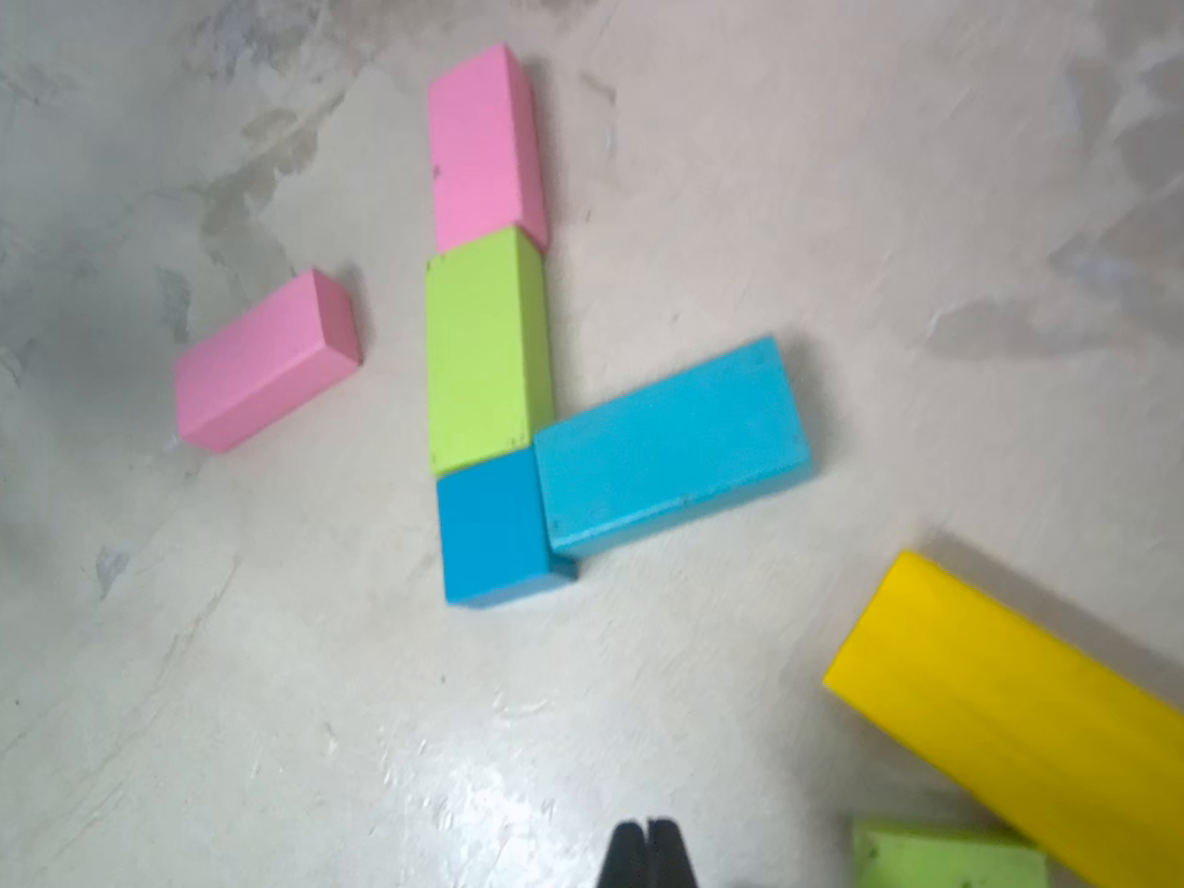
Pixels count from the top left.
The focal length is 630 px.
| the long rectangular building block at <699, 443> measured width | 3.0cm. |
| estimated width of the outer pink block at <251, 373> | 3.2cm. |
| farther one between the long rectangular building block at <699, 443> and the yellow block at <1115, 781> | The long rectangular building block. |
| true length of the outer pink block at <251, 373> | 6.4cm. |
| the long rectangular building block at <699, 443> tip-to-tip length | 6.0cm. |
